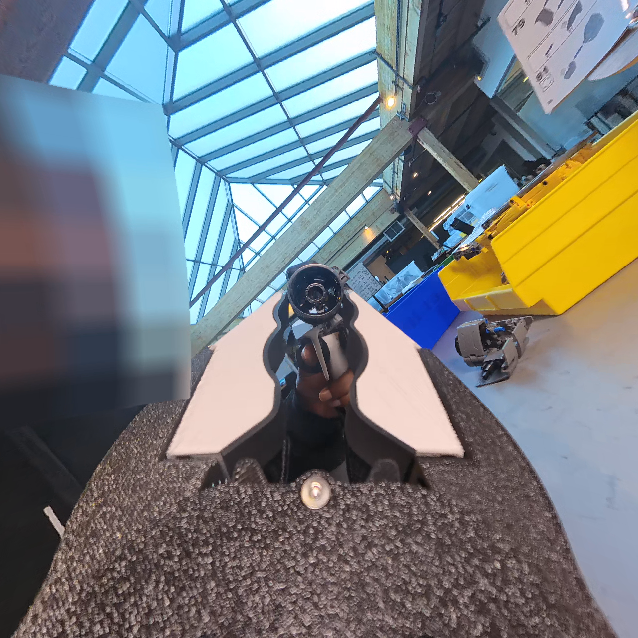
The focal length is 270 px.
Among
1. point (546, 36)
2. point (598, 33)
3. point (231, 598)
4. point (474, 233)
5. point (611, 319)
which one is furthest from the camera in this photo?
point (474, 233)

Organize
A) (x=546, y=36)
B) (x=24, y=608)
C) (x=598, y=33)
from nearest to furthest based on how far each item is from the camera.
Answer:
(x=24, y=608), (x=598, y=33), (x=546, y=36)

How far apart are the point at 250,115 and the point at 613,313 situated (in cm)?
604.5

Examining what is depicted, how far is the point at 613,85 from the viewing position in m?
3.439

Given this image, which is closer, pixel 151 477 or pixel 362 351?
pixel 151 477

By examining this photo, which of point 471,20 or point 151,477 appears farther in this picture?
point 471,20

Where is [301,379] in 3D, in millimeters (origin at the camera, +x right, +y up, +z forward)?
(-20, -69, 305)

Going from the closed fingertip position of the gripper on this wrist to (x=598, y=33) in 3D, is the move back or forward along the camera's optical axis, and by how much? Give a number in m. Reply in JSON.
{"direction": "forward", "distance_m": 0.084}

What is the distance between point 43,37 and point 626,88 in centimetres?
590.3

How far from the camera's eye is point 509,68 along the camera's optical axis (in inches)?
165.35

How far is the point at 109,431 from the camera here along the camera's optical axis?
0.279 meters

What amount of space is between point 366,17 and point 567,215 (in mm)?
5746

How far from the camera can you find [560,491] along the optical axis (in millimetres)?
130

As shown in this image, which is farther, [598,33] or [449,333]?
[449,333]

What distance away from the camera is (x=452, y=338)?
46.7 centimetres

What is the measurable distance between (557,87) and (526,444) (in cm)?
36.4

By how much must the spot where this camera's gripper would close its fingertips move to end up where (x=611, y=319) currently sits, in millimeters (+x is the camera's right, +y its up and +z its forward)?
(230, -15, 58)

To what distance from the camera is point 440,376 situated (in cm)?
8.3

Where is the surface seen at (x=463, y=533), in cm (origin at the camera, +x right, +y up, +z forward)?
(2.5, -3.7, 4.6)

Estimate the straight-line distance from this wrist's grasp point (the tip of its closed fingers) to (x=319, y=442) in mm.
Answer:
269

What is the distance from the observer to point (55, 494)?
213 millimetres

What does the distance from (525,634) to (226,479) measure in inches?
2.30

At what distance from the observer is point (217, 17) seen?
352.2 cm

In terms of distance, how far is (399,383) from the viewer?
80mm

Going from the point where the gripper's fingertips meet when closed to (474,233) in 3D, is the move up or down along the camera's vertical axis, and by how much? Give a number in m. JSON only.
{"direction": "up", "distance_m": 0.206}

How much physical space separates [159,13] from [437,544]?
522.3 centimetres

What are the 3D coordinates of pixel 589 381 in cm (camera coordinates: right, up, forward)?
(17.7, -4.1, 17.5)
